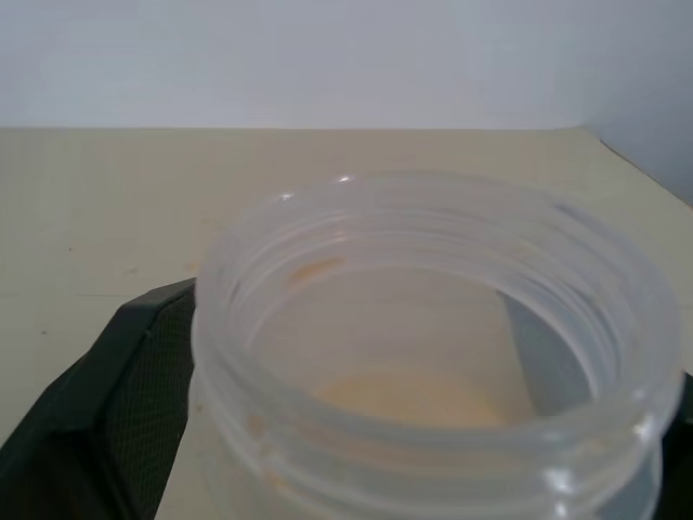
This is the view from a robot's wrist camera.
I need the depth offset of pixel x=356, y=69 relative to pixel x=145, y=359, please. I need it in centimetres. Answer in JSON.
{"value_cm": 43.6}
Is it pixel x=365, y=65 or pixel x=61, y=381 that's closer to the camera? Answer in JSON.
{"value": "pixel x=61, y=381"}
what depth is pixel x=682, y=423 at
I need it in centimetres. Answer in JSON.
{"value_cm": 6.4}
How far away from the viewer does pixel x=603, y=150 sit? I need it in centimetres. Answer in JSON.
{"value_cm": 49.1}
